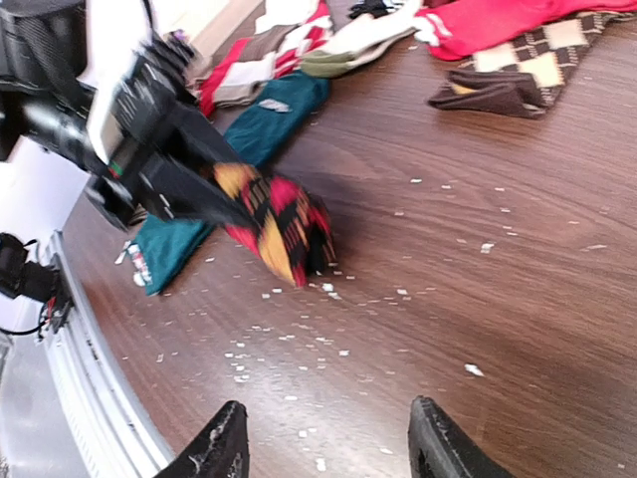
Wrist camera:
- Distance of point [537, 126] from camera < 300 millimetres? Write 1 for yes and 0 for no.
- 1
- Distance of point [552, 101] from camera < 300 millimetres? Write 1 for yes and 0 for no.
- 1
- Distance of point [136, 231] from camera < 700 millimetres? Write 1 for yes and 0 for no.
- 1
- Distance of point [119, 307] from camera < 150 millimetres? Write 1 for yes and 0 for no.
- 0
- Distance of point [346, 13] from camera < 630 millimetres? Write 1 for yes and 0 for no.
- 1
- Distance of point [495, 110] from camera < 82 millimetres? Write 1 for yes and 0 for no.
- 0
